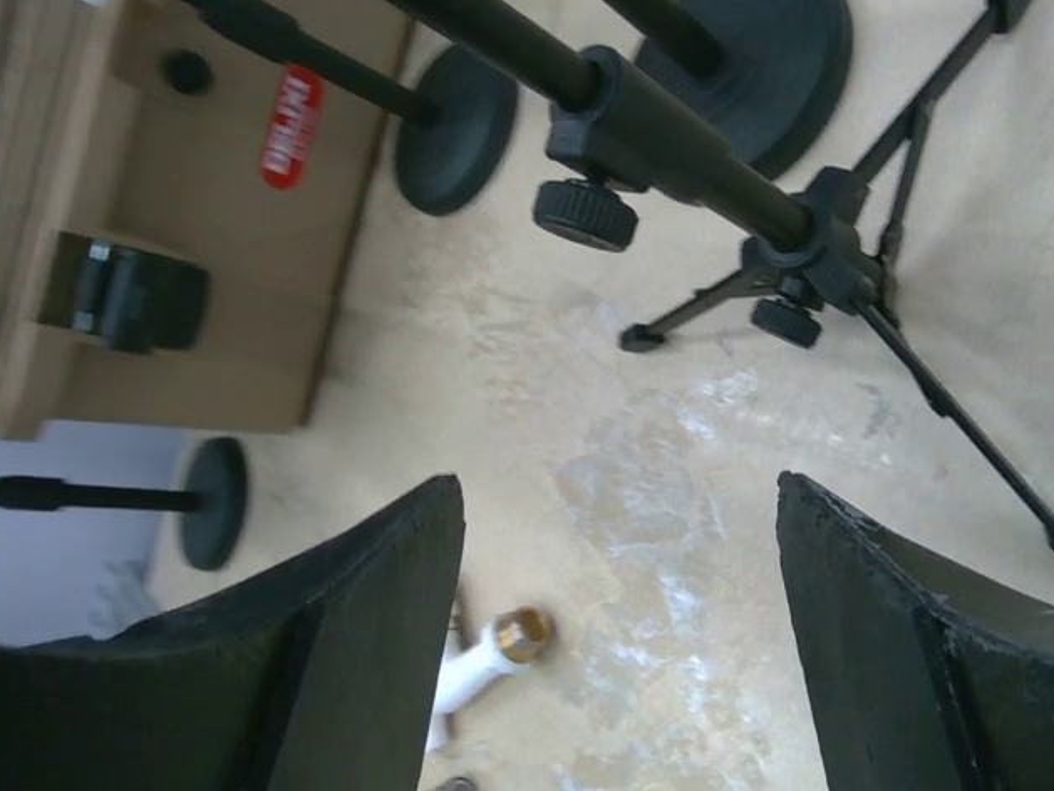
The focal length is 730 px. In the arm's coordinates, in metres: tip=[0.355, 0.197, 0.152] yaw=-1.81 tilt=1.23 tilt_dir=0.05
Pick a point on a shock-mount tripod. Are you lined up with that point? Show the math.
Shock-mount tripod: pixel (632, 138)
Spot straight below the gripper: (870, 570)
Error right in the picture: about 0.020 m, ignoring height (the point only appears left of the landing spot because of the viewpoint)
Error up in the picture: about 0.074 m
Picture right, in the arm's axes = (cos(yaw), sin(yaw)) = (cos(-1.81), sin(-1.81)) = (-0.237, -0.972)
Picture up, in the arm's axes = (-sin(yaw), cos(yaw)) = (0.972, -0.237)
Move = error right * picture right + error up * picture up = 0.020 * (-0.237, -0.972) + 0.074 * (0.972, -0.237) = (0.067, -0.037) m
Goal = tip + move = (0.355, 0.197) + (0.067, -0.037) = (0.422, 0.160) m
Distance to move = sqrt(0.067^2 + (-0.037)^2) = 0.077 m
Lined up (within 0.02 m)? 0.077 >= 0.02, so no
